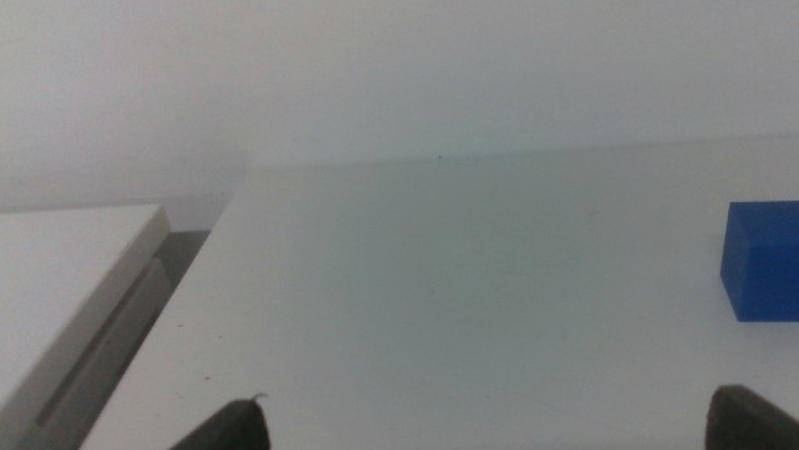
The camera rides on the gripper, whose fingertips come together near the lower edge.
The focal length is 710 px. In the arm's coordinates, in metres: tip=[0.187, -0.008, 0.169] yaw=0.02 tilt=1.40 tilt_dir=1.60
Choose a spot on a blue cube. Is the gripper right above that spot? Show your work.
Blue cube: at (780, 259)
Where the gripper would land: below the image
Gap right in the image ≈ 0.160 m
Gap up in the image ≈ 0.240 m
Image right, in the arm's axes = (cos(yaw), sin(yaw)) = (cos(0.02), sin(0.02)) = (1.000, 0.020)
Image up, in the arm's axes = (-sin(yaw), cos(yaw)) = (-0.020, 1.000)
Move = gap right × image right + gap up × image up = 0.160 × (1.000, 0.020) + 0.240 × (-0.020, 1.000) = (0.155, 0.243) m
Target = tip + move = (0.187, -0.008) + (0.155, 0.243) = (0.342, 0.235) m
Length of the move = √(0.155² + 0.243²) = 0.288 m
Lined up (within 0.02 m)? 0.288 ≥ 0.02, so no
